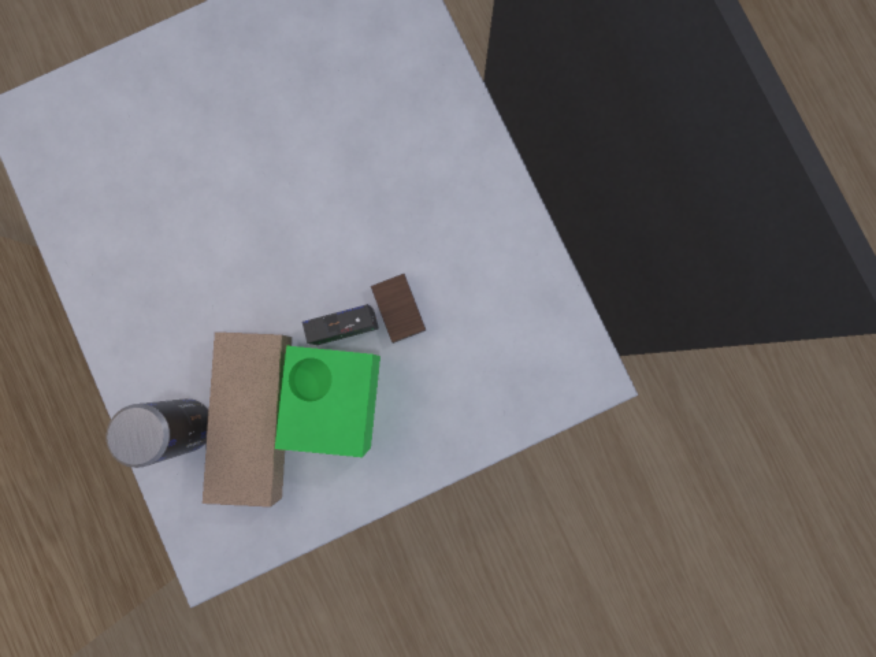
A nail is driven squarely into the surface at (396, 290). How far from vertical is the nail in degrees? 0
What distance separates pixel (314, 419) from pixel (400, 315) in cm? 16.0
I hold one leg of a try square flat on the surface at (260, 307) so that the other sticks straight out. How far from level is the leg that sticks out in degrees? 90
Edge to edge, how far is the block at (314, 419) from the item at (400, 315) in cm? 2.2
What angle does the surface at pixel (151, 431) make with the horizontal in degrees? 0
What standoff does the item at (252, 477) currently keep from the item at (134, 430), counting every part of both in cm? 1.1
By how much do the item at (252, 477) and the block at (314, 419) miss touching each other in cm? 0.8
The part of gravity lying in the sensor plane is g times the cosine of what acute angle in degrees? 86
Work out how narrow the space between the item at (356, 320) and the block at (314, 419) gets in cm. 0.5
